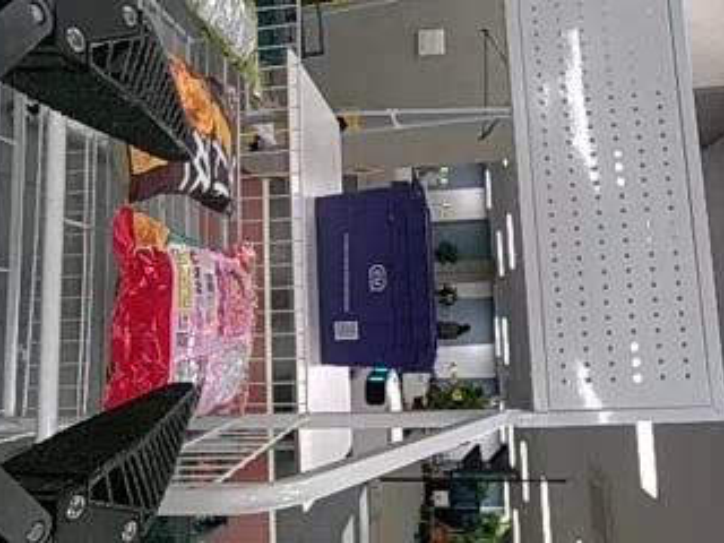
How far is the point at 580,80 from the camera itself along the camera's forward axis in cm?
53.9

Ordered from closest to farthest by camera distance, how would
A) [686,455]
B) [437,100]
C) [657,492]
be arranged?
[437,100], [686,455], [657,492]

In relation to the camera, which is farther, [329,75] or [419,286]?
[329,75]

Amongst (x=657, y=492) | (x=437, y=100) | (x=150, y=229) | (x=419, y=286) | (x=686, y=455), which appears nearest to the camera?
(x=150, y=229)

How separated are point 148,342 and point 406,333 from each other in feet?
3.52

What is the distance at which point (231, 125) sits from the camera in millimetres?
514

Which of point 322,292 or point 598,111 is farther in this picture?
point 322,292

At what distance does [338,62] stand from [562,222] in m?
2.11

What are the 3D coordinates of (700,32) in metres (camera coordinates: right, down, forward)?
(1.461, -1.032, 2.036)

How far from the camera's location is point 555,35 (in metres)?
0.55

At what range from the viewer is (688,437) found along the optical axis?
2951 mm

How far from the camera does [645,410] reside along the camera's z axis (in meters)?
0.49

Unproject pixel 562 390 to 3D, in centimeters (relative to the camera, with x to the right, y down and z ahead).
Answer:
(20.9, 12.4, 50.3)

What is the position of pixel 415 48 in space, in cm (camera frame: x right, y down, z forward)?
(25.2, -105.3, 229.8)

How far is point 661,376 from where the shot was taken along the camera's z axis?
0.49m

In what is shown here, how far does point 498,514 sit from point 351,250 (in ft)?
26.76

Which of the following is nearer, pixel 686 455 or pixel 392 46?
pixel 392 46

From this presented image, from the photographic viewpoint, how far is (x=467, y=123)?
95.61 inches

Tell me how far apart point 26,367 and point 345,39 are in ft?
7.17

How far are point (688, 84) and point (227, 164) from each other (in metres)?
0.51

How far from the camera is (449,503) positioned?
8.21 meters

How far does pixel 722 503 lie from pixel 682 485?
1.553ft

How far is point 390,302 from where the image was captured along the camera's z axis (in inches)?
54.31
